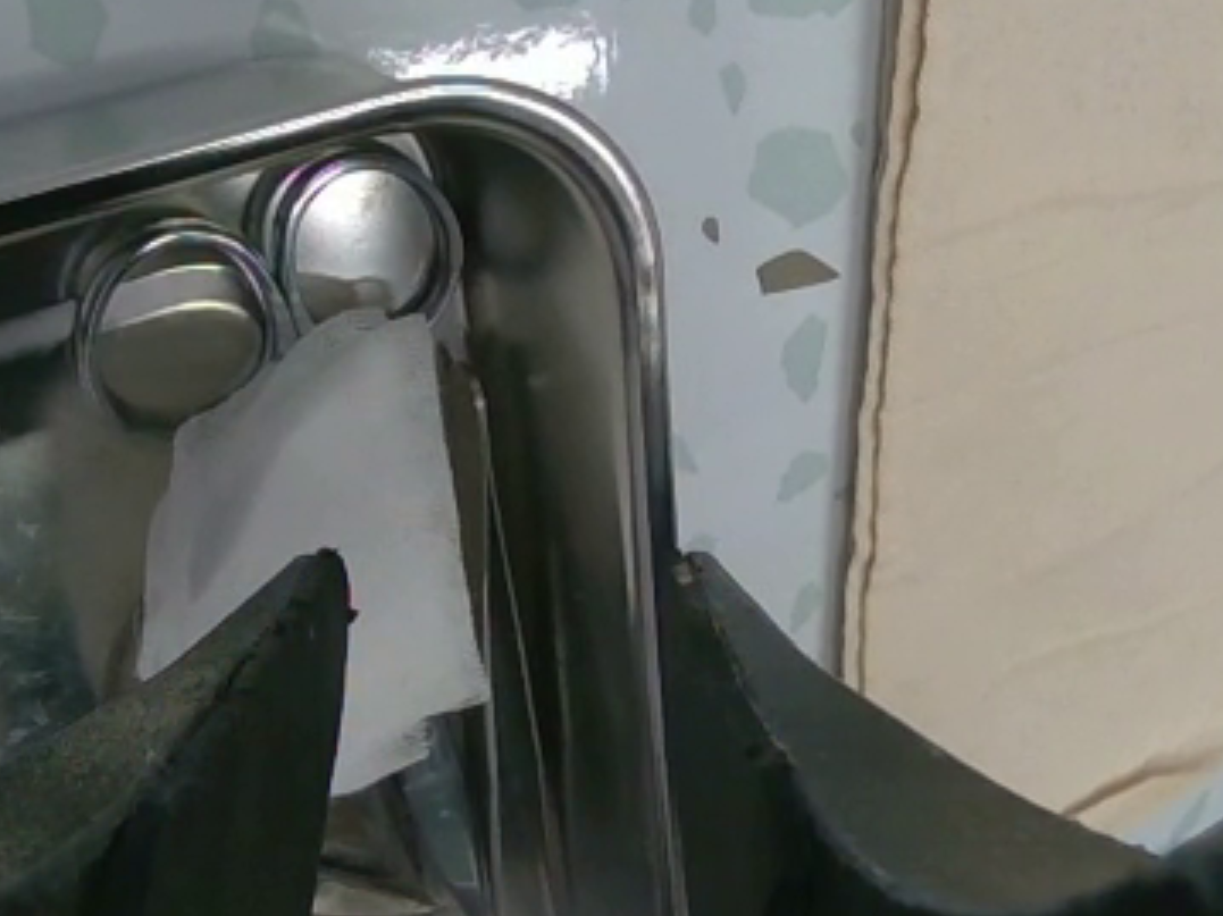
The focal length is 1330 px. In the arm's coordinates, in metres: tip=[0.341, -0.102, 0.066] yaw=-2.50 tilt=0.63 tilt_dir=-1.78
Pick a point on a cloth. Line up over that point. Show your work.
Cloth: at (1207, 437)
Going straight down, the gripper lands at: (376, 418)
Offset right in the image ≈ 0.212 m
Offset up in the image ≈ -0.067 m
Image right, in the arm's axes = (cos(yaw), sin(yaw)) = (cos(-2.50), sin(-2.50)) = (-0.801, -0.598)
Image up, in the arm's axes = (-sin(yaw), cos(yaw)) = (0.598, -0.801)
Move = offset right × image right + offset up × image up = 0.212 × (-0.801, -0.598) + (-0.067) × (0.598, -0.801) = (-0.210, -0.073) m
Target = tip + move = (0.341, -0.102) + (-0.210, -0.073) = (0.131, -0.175) m
Distance to move = √((-0.210)² + (-0.073)²) = 0.222 m
Lined up before the move (within 0.02 m)? 0.222 ≥ 0.02, so no
